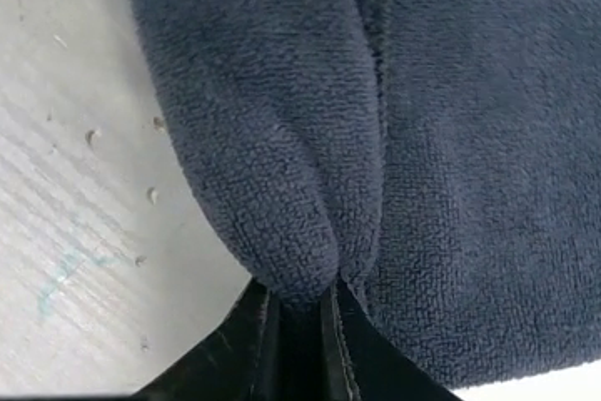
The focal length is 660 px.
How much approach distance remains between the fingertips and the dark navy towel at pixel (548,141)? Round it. Approximately 0.03 metres.
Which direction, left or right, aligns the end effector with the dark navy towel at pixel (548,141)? Hmm, right.
